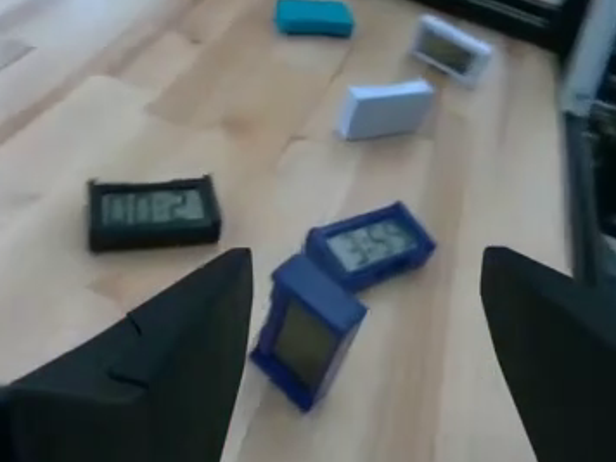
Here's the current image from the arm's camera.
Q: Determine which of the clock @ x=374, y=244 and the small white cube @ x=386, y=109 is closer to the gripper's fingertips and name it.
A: clock
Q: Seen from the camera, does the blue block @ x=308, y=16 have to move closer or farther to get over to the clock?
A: closer
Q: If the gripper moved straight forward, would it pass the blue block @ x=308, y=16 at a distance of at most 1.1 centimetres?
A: No
